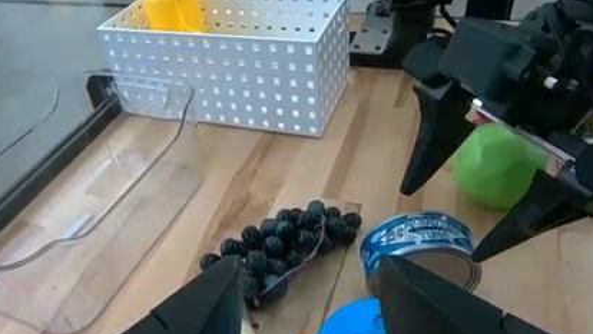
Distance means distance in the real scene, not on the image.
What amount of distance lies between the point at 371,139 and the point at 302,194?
0.396ft

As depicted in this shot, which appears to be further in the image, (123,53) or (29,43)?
(29,43)

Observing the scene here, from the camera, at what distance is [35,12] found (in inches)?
143.37

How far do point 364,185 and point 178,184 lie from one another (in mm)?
204

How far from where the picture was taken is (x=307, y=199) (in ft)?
1.580

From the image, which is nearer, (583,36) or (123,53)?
(583,36)

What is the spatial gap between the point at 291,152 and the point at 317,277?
0.182m

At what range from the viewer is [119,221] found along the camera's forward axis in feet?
1.555

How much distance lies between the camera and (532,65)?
0.251m

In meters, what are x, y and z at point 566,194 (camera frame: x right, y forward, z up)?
(0.148, 0.261, -0.015)

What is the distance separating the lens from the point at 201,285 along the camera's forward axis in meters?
0.084

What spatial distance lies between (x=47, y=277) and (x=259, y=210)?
0.212 meters

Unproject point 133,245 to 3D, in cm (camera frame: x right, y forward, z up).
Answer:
(-16.1, 44.5, -7.8)

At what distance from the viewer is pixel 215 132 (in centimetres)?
58.8

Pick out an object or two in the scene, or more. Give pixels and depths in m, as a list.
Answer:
- green apple [496,165]: 0.414 m

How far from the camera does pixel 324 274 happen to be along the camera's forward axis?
40.5cm

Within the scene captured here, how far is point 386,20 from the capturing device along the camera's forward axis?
2.465 feet

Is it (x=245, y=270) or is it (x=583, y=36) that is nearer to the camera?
(x=583, y=36)
